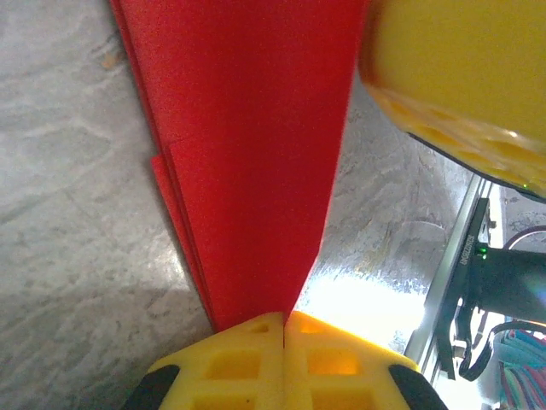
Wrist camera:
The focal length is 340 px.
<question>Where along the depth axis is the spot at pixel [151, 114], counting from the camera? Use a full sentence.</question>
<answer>Judging by eye, the spot at pixel [151, 114] is 0.067 m from the camera.</answer>
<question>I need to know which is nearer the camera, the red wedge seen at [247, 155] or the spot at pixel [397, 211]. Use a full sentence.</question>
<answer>In this photo, of the red wedge seen at [247, 155] and the spot at pixel [397, 211], the one closer to the camera is the red wedge seen at [247, 155].</answer>
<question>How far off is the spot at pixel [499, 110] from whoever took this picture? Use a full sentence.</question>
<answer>The spot at pixel [499, 110] has a depth from the camera of 0.050 m.</answer>
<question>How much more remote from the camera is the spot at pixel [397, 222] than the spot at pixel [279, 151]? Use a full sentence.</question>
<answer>Along the optical axis, the spot at pixel [397, 222] is offset behind the spot at pixel [279, 151] by 0.090 m.</answer>
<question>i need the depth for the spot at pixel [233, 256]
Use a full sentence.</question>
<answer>The distance from the camera to the spot at pixel [233, 256] is 0.084 m.</answer>
